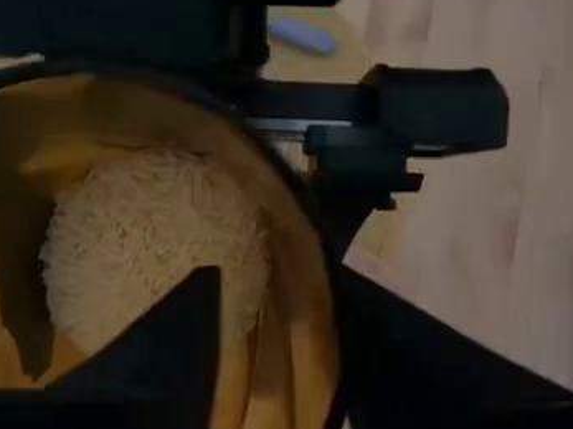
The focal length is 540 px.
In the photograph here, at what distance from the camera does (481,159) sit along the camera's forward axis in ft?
1.397

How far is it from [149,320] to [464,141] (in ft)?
0.332

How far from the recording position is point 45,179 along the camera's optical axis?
147mm

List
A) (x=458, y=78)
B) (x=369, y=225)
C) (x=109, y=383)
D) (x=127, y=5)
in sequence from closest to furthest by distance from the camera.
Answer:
(x=109, y=383) < (x=127, y=5) < (x=458, y=78) < (x=369, y=225)

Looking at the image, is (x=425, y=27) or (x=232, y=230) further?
(x=425, y=27)

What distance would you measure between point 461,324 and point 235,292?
0.984 feet

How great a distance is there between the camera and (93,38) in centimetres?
10.7

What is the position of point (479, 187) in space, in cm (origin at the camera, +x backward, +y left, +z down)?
(-42.2, -14.5, -2.1)

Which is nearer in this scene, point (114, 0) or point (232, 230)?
point (114, 0)

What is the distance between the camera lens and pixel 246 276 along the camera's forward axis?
14.7 centimetres

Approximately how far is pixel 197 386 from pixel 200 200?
81mm

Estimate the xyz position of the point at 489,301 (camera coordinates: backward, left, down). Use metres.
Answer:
(-0.409, -0.147, 0.063)

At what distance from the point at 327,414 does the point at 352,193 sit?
0.226 ft

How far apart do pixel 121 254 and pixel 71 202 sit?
0.075 feet

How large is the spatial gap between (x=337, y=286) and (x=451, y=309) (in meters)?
0.331

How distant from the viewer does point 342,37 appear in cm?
43.0

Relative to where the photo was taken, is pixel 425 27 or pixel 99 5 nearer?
pixel 99 5

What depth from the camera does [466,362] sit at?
70 millimetres

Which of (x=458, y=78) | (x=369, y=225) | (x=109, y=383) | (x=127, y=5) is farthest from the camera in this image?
(x=369, y=225)

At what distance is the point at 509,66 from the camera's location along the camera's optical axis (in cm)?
44.1

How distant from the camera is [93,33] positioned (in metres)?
0.106

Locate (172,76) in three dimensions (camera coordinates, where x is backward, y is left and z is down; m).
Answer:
(-0.107, 0.023, -0.028)

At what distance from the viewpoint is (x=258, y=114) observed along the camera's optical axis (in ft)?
0.544
